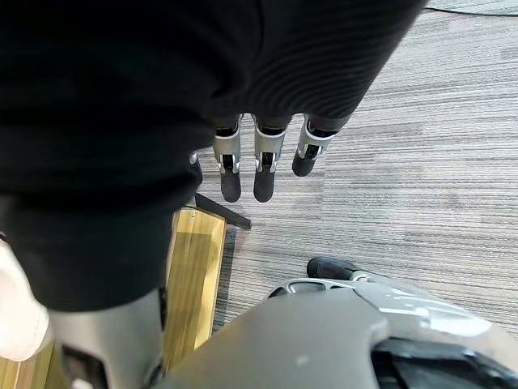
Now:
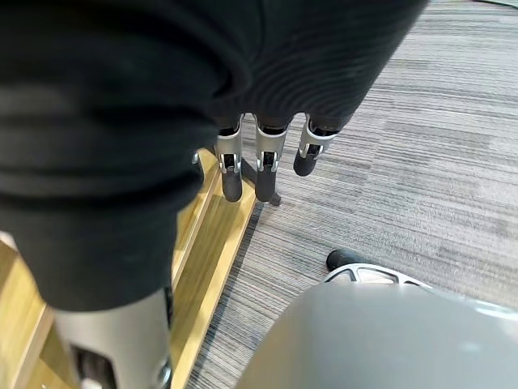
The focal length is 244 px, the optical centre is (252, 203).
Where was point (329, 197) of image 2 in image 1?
[295, 209]
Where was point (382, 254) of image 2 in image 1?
[355, 252]
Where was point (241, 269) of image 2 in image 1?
[228, 300]
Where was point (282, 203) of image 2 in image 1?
[253, 225]
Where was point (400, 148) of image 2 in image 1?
[346, 151]
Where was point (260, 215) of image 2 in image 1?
[234, 241]
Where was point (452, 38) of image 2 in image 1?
hidden
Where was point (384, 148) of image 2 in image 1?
[332, 154]
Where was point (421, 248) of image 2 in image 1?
[388, 237]
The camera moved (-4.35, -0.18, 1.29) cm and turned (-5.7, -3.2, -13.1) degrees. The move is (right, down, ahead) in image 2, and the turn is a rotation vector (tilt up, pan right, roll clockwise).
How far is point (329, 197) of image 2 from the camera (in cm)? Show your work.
In image 1: (295, 209)
Lens distortion: small
Corrected for the turn = (295, 209) rotated by (5.7, 3.2, 13.1) degrees = (309, 196)
Parallax in x = 309 - 329 = -20 px
Pixels from centre = 309 - 252 = 57 px
Depth = (focal length * move right - pixels from centre * move ahead) / parallax = (244 * (-4.35) - 57 * 1.29) / (-20) = (-1061.4 - 73.53) / (-20) = -1134.93 / (-20) = 56.7 cm
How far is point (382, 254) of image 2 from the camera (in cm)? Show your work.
In image 1: (355, 252)
Lens distortion: small
Corrected for the turn = (355, 252) rotated by (5.7, 3.2, 13.1) degrees = (358, 252)
Parallax in x = 358 - 382 = -24 px
Pixels from centre = 358 - 252 = 106 px
Depth = (focal length * move right - pixels from centre * move ahead) / parallax = (244 * (-4.35) - 106 * 1.29) / (-24) = (-1061.4 - 136.74) / (-24) = -1198.14 / (-24) = 49.9 cm
